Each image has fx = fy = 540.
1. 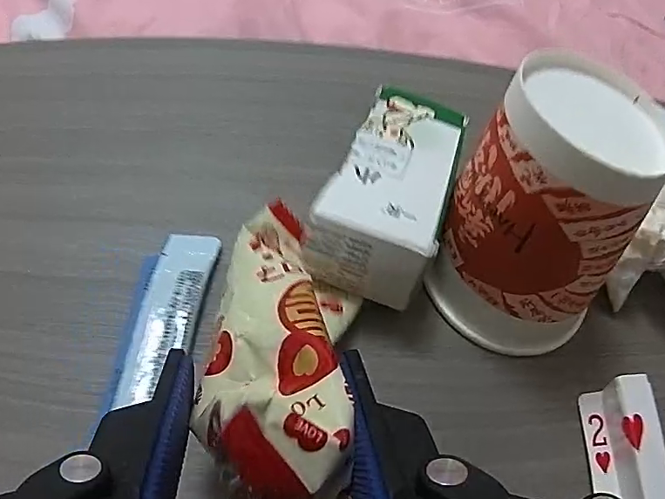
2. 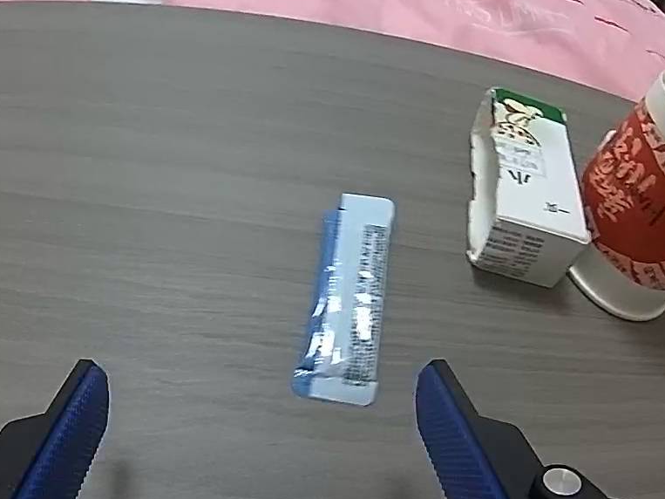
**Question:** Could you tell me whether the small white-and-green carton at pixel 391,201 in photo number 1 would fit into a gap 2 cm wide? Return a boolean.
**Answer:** false

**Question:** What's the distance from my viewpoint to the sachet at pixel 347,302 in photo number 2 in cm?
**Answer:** ~16.7 cm

